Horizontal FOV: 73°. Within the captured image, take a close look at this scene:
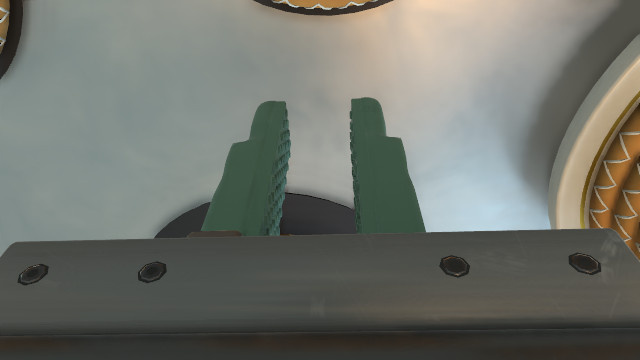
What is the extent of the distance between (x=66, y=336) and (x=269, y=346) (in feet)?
0.102

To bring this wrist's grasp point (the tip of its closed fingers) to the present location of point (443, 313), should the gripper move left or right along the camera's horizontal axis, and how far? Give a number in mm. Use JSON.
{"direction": "right", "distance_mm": 18}

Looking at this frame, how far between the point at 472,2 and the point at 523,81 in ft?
0.197

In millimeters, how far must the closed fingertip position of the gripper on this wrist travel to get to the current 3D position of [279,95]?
112

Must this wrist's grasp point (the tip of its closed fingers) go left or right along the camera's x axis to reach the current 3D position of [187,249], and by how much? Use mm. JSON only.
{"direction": "left", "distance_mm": 24}

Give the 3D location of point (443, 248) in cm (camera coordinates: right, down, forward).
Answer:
(2.1, 1.2, 7.4)

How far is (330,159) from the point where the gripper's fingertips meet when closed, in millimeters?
132

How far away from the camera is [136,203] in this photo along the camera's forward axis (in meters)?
0.318

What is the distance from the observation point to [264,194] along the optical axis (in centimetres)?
11.2

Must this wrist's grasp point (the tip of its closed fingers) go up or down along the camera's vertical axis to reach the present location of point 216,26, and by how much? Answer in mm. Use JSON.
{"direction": "up", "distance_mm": 65}

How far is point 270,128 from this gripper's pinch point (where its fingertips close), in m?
0.028

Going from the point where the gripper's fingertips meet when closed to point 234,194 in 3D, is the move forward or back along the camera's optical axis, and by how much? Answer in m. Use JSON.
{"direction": "back", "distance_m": 0.052}

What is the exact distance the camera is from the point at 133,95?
0.268 metres

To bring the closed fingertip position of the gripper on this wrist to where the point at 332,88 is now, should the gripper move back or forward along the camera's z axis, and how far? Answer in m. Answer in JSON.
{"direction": "forward", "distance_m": 0.102}

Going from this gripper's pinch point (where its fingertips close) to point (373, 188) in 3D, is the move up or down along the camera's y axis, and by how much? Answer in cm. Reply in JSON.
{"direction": "down", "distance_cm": 2.3}

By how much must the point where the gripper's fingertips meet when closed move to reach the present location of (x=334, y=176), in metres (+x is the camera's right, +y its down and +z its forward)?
(0.010, 0.019, 0.140)

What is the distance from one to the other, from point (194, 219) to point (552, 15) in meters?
0.264

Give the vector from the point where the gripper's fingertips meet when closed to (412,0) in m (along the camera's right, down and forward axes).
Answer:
(0.050, -0.076, 0.072)

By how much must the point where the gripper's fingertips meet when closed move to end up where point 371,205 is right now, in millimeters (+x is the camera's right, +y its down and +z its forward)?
(13, 27, -57)

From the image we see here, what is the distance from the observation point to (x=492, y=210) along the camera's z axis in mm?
319
